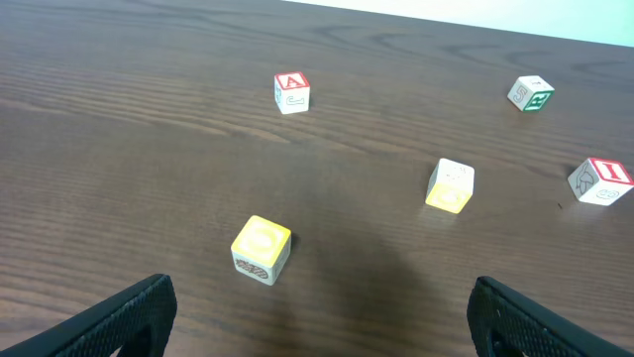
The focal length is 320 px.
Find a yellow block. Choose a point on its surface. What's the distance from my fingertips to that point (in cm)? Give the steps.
Where the fingertips would meet: pixel (316, 293), depth ≈ 9.5 cm
Yellow block: pixel (261, 241), depth ≈ 20.7 cm
Forward = object depth - fingertip depth = 20.7 - 9.5 = 11.2 cm
Right of the fingertips ≈ -3.6 cm
Down from the fingertips ≈ 0.6 cm
Distance = √(forward² + right² + down²) = √(11.2² + (-3.6)² + 0.6²) = 11.8 cm
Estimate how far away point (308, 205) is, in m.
0.268
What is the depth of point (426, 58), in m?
0.453
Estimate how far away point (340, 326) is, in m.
0.208
